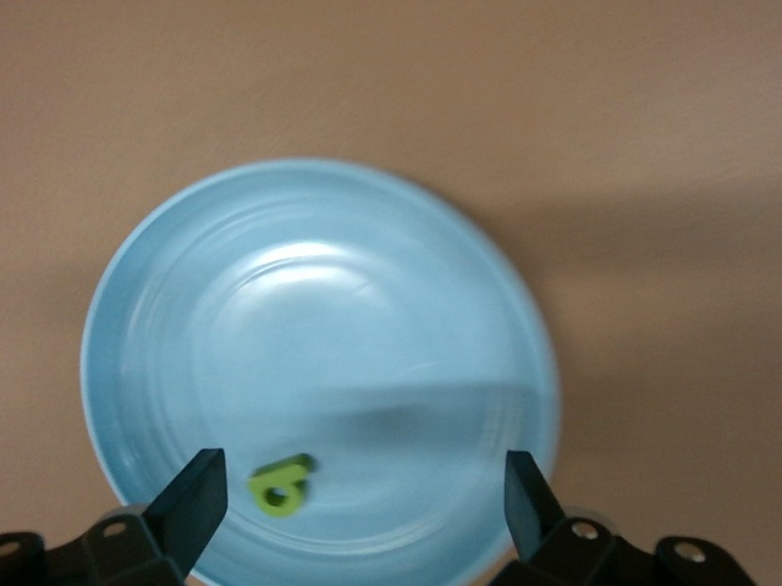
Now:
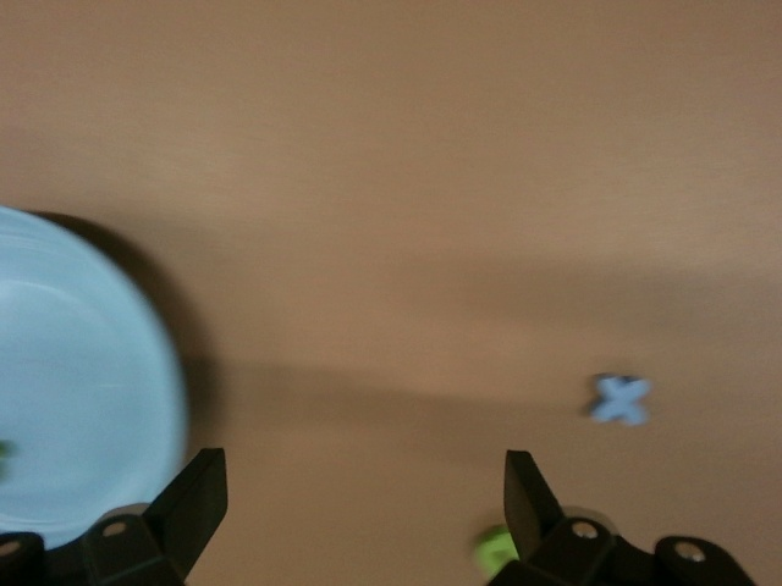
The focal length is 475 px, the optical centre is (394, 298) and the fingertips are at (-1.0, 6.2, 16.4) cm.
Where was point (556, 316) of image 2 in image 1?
out of view
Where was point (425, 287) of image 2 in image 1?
out of view
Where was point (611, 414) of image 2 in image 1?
out of view
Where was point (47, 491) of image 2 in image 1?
[357, 506]
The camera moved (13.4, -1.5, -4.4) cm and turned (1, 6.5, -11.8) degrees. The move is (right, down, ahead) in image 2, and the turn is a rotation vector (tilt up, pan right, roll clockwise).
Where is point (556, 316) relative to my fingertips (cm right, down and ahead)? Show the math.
In image 1: out of view, so can't triangulate
Depth ≈ 24.3 cm
Right of the camera = (x − centre x) × depth / focal length = (556 − 394) × 24.3 / 475 = 8.3 cm
Down from the camera = (y − centre y) × depth / focal length = (316 − 298) × 24.3 / 475 = 0.9 cm
From the fingertips = (right, down, depth) − fingertips = (8.3, 0.9, 24.3) − (-1.0, 6.2, 16.4) = (9.3, -5.3, 7.9) cm
If I closed now, would that point be between the fingertips? no
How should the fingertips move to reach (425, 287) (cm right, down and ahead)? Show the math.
In image 1: out of view, so can't triangulate
Depth ≈ 24.3 cm
Right of the camera = (x − centre x) × depth / focal length = (425 − 394) × 24.3 / 475 = 1.6 cm
Down from the camera = (y − centre y) × depth / focal length = (287 − 298) × 24.3 / 475 = -0.6 cm
From the fingertips = (right, down, depth) − fingertips = (1.6, -0.6, 24.3) − (-1.0, 6.2, 16.4) = (2.6, -6.8, 7.9) cm
If I closed now, would that point be between the fingertips? no
